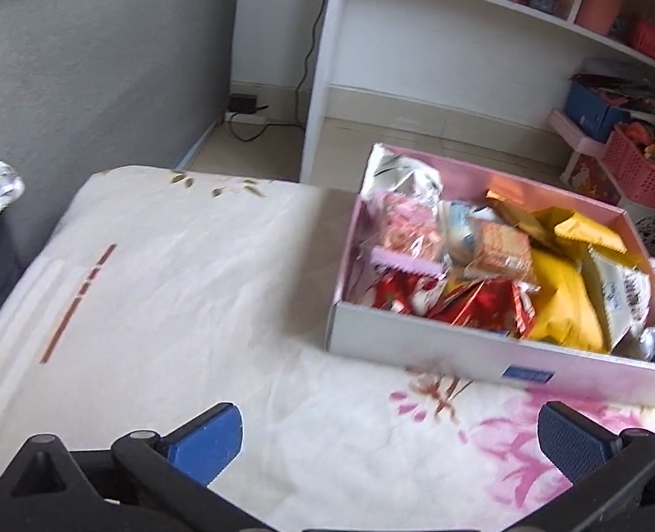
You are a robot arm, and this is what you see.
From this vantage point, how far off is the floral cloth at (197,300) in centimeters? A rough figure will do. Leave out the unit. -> 29
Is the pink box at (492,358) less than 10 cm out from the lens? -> No
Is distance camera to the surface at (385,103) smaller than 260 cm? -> Yes
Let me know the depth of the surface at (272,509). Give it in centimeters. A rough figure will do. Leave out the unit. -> 20
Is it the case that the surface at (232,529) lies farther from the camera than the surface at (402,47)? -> No
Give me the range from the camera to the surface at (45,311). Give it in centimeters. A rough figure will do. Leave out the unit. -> 27
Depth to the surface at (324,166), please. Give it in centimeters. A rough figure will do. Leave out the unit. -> 104
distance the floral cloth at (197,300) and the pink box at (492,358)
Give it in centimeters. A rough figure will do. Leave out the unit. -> 19
